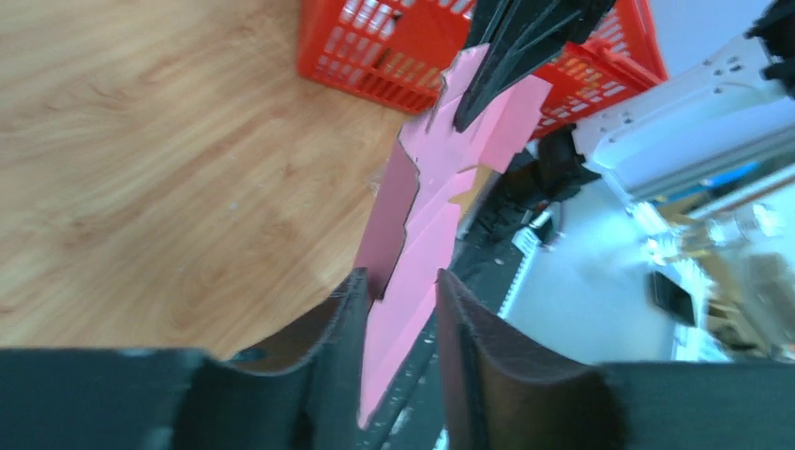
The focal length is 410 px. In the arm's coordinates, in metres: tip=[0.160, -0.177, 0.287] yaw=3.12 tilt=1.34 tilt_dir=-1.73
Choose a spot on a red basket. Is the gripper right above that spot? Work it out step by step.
Red basket: pixel (379, 46)
Going straight down, the gripper lands at: (252, 351)
Gap right in the picture ≈ 0.067 m
Gap up in the picture ≈ 0.318 m
Picture right, in the arm's axes = (cos(yaw), sin(yaw)) = (cos(3.12), sin(3.12)) = (-1.000, 0.022)
Picture up, in the arm's axes = (-sin(yaw), cos(yaw)) = (-0.022, -1.000)
Move = gap right × picture right + gap up × picture up = 0.067 × (-1.000, 0.022) + 0.318 × (-0.022, -1.000) = (-0.074, -0.317) m
Target = tip + move = (0.160, -0.177) + (-0.074, -0.317) = (0.086, -0.494) m
Length of the move = √((-0.074)² + (-0.317)²) = 0.326 m
Lined up (within 0.02 m)? 0.326 ≥ 0.02, so no
